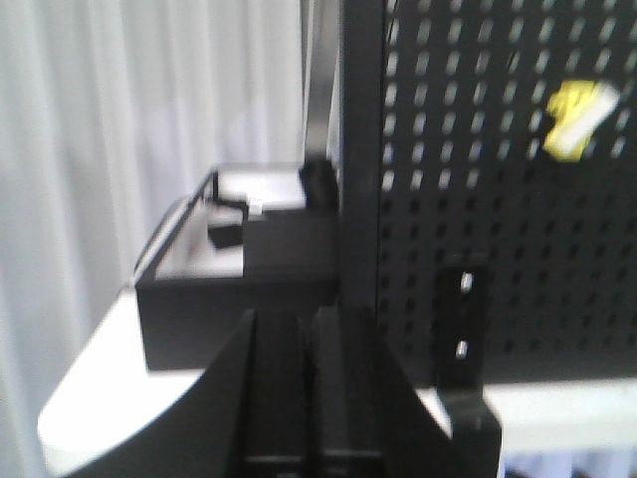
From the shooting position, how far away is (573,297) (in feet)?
0.991

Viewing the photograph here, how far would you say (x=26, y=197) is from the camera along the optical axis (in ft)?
3.352

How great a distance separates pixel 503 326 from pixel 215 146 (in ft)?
2.676

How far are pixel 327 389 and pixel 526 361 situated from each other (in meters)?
0.278

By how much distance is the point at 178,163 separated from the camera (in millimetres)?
1028

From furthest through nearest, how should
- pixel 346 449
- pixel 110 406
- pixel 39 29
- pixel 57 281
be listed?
pixel 57 281, pixel 39 29, pixel 110 406, pixel 346 449

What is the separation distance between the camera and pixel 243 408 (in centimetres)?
7.5

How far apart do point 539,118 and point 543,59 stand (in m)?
0.031

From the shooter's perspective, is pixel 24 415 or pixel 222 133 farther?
pixel 24 415

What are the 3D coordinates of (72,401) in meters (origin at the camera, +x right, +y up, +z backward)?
(-0.152, -0.119, -0.318)

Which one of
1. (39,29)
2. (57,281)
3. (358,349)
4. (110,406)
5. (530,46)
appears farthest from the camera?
(57,281)

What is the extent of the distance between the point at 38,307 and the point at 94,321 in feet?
0.427

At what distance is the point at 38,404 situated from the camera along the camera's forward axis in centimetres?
113.1

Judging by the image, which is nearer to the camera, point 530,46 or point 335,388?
point 335,388

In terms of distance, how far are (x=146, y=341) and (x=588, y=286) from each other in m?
0.284

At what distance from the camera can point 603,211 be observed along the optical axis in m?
0.287

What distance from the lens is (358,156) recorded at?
10.67 inches

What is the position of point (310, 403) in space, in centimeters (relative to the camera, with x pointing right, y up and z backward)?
(0.0, -3.0, -7.9)

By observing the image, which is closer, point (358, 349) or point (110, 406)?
point (358, 349)

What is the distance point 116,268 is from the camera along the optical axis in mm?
1100

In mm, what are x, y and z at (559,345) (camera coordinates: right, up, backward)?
(159, -81, -311)

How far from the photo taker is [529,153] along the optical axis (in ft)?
0.903

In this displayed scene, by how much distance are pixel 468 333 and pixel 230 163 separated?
80.5cm
